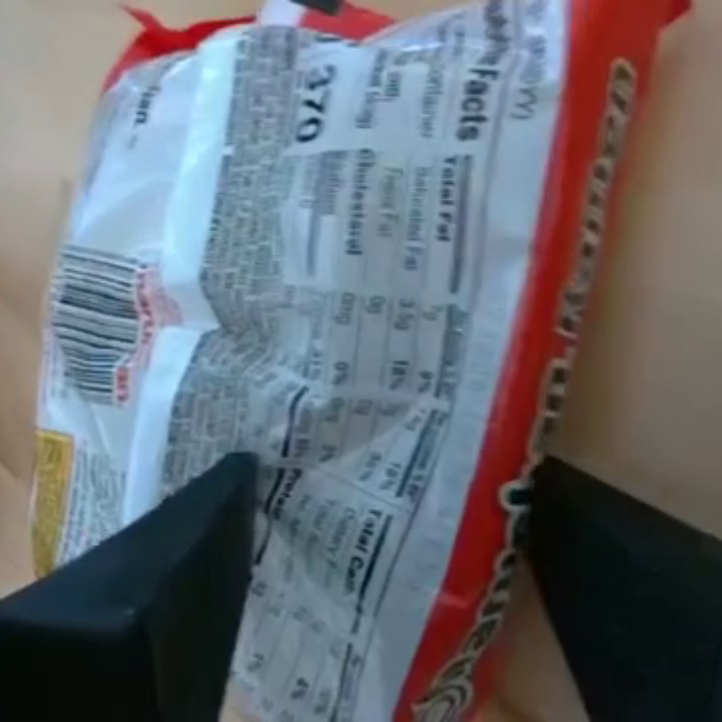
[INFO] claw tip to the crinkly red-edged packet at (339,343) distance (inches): 1.1
